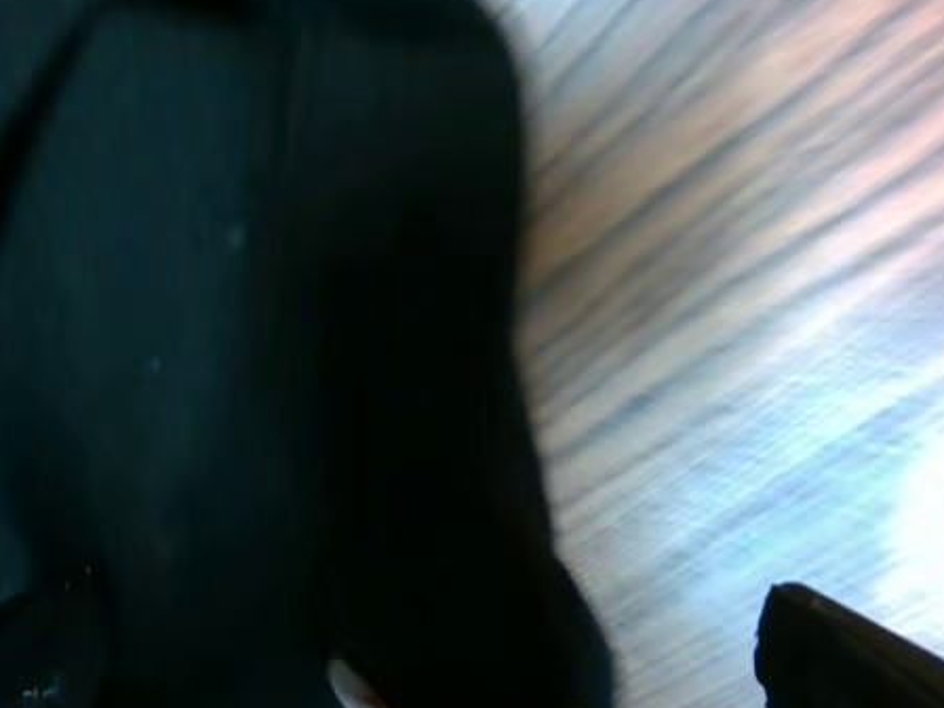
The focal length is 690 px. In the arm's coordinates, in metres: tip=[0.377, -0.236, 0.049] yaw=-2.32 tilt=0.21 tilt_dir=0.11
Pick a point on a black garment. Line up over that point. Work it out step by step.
Black garment: pixel (144, 203)
Spot straight below the gripper: (471, 459)
Error right in the image ≈ -0.065 m
Error up in the image ≈ 0.049 m
Image right, in the arm's axes = (cos(yaw), sin(yaw)) = (cos(-2.32), sin(-2.32)) = (-0.681, -0.732)
Image up, in the arm's axes = (-sin(yaw), cos(yaw)) = (0.732, -0.681)
Move = error right × image right + error up × image up = -0.065 × (-0.681, -0.732) + 0.049 × (0.732, -0.681) = (0.080, 0.014) m
Target = tip + move = (0.377, -0.236) + (0.080, 0.014) = (0.457, -0.222) m
Distance to move = √(0.080² + 0.014²) = 0.081 m
Lined up before moving (within 0.02 m)? 0.081 ≥ 0.02, so no
